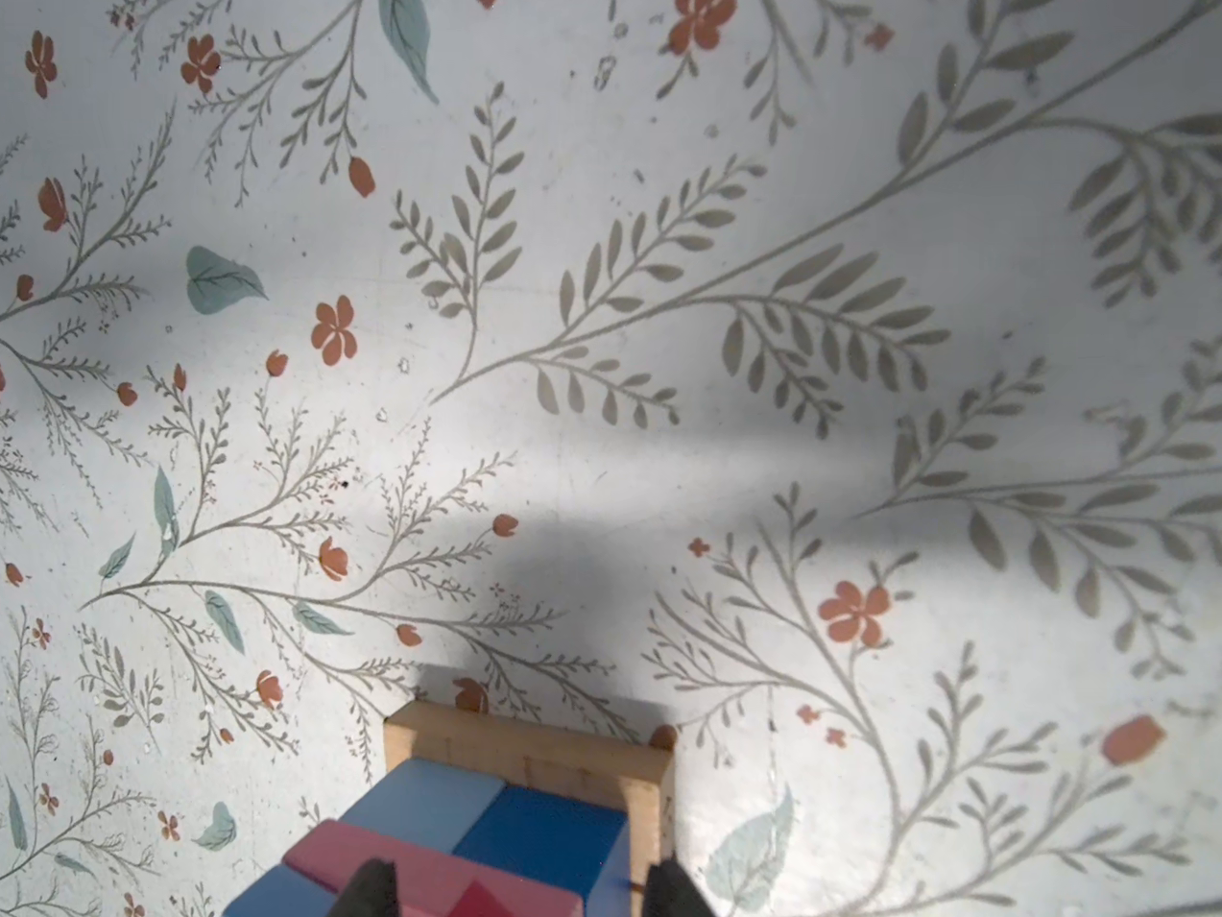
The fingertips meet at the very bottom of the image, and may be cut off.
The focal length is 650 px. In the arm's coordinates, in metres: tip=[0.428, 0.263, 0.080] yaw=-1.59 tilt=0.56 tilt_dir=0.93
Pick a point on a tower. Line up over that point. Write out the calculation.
Tower: pixel (530, 832)
Going straight down, the gripper lands at: (644, 711)
Offset right in the image: about -0.016 m
Offset up in the image: about -0.017 m
Image right, in the arm's axes = (cos(yaw), sin(yaw)) = (cos(-1.59), sin(-1.59)) = (-0.019, -1.000)
Image up, in the arm's axes = (-sin(yaw), cos(yaw)) = (1.000, -0.019)
Move = offset right * image right + offset up * image up = -0.016 * (-0.019, -1.000) + (-0.017) * (1.000, -0.019) = (-0.017, 0.016) m
Target = tip + move = (0.428, 0.263) + (-0.017, 0.016) = (0.411, 0.279) m
Distance to move = sqrt((-0.017)^2 + 0.016^2) = 0.023 m
Already lined up (within 0.02 m)? 0.023 >= 0.02, so no
